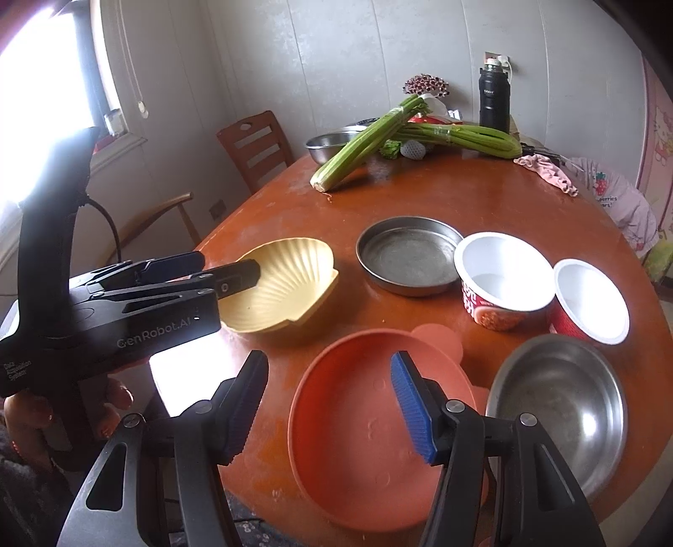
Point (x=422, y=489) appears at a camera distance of 130 millimeters.
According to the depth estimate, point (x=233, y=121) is 1191 millimeters from the camera.
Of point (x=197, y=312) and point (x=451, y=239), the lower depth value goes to point (x=197, y=312).
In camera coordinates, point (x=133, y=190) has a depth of 761 millimeters.
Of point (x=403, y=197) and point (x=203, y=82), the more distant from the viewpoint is point (x=203, y=82).
